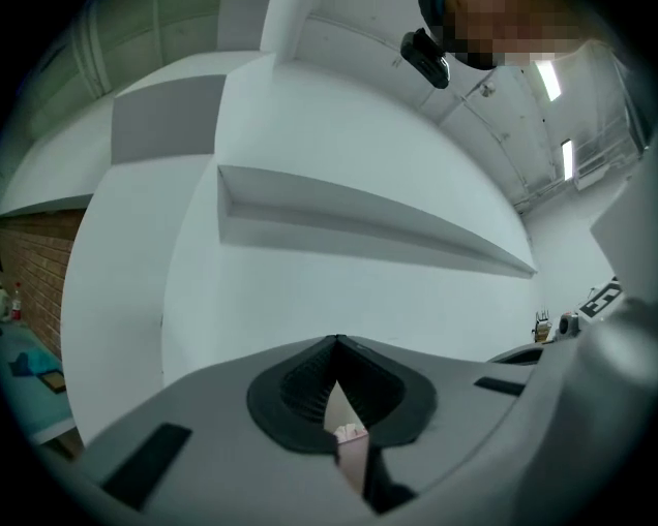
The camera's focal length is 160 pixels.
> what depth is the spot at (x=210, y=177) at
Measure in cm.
29.0 centimeters
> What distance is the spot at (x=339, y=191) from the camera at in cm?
42.6 centimeters
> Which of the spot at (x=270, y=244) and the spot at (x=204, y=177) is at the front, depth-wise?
The spot at (x=204, y=177)
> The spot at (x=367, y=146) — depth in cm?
47.0 centimeters
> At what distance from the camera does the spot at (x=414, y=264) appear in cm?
62.8 centimeters
